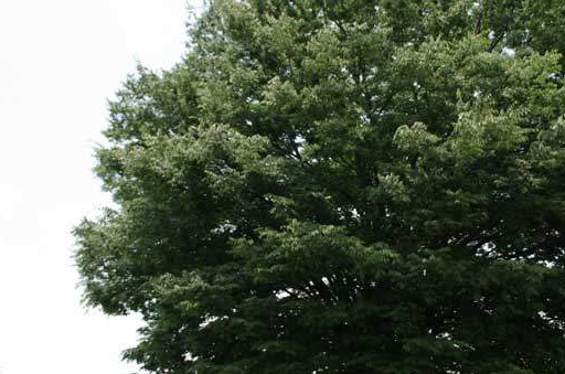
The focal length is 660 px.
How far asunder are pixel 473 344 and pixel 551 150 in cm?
623

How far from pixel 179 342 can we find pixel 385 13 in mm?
11822

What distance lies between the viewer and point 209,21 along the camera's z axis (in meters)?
24.1

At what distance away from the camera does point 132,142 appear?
907 inches

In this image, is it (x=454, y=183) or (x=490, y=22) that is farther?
(x=490, y=22)

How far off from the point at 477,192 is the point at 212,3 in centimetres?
1211

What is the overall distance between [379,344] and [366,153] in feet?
18.1

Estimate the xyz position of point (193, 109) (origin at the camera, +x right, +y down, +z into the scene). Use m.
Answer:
(-2.82, -2.45, 21.47)

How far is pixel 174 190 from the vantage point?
1849cm

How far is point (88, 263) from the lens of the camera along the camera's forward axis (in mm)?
21662

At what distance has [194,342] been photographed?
19.3m

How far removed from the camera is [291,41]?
64.1 ft

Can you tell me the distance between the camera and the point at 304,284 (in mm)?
20225

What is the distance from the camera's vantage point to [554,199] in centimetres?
1761

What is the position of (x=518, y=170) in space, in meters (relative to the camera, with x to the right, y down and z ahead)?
(6.12, -0.43, 16.97)

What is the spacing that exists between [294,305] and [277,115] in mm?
5429

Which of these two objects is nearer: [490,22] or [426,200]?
[426,200]

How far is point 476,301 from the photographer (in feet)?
62.7

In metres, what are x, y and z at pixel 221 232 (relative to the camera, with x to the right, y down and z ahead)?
(-1.85, 1.37, 20.23)

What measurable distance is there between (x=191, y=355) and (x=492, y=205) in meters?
10.3

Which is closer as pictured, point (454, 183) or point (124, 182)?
point (454, 183)
